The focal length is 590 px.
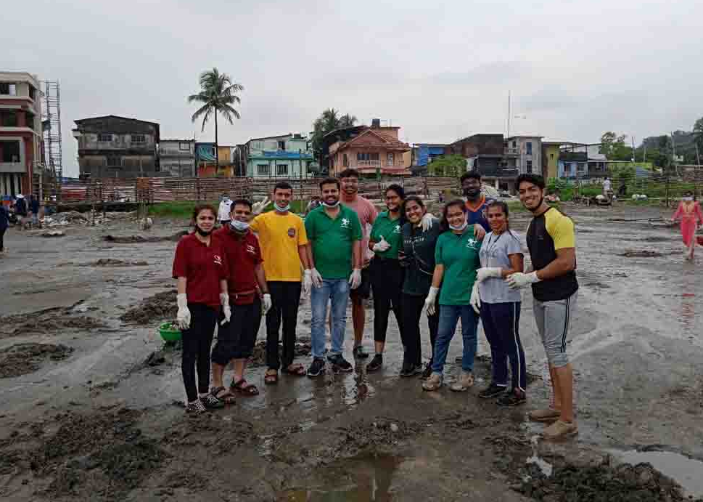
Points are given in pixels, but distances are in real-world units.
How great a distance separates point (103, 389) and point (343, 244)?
8.77 feet

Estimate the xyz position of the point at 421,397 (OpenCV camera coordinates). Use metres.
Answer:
(0.62, 1.29, 5.16)

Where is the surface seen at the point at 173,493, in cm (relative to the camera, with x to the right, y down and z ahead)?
(-108, 147, 354)

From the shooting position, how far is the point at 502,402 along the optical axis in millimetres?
4938

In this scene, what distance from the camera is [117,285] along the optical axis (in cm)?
1149

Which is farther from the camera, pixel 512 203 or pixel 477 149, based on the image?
pixel 477 149

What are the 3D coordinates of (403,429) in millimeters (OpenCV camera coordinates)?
(391, 1355, 4450)

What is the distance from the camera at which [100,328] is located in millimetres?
8047

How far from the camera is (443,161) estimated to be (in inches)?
2086

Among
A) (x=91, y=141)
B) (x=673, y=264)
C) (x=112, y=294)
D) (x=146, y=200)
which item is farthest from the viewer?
(x=91, y=141)

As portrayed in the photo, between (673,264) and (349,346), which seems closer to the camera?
(349,346)

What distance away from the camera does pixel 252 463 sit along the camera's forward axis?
3.93 m

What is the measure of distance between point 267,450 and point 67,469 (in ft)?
4.27

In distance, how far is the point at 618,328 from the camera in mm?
7707

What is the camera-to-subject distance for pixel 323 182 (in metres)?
5.73

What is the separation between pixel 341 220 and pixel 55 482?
328cm

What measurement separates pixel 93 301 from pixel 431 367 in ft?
22.1

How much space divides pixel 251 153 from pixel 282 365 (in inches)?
2087

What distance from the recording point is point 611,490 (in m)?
3.46

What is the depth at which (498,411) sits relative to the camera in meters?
4.82

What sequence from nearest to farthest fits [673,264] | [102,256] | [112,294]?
[112,294], [673,264], [102,256]

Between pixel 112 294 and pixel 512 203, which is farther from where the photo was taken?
pixel 512 203

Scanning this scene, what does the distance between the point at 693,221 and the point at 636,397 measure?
34.5ft
